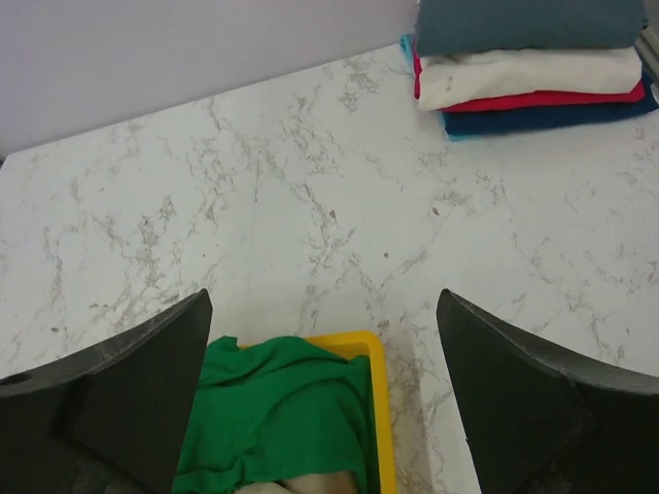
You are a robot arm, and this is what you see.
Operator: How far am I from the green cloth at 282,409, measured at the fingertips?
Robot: 222 millimeters.
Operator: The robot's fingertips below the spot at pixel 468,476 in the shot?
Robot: No.
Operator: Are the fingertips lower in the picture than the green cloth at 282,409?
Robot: No.
